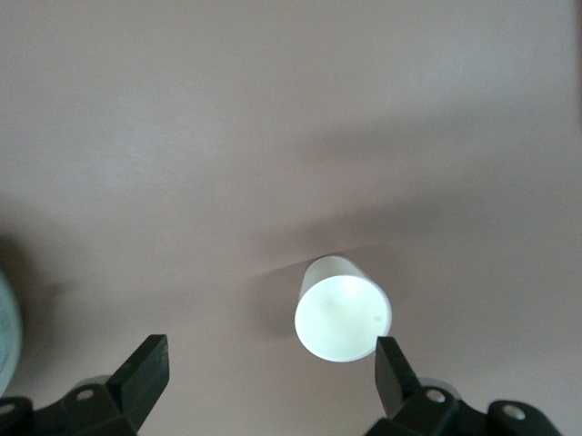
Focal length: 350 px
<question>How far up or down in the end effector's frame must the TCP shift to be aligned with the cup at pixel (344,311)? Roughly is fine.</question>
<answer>down 2 cm</answer>
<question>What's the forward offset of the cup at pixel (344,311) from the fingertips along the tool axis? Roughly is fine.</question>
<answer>12 cm</answer>
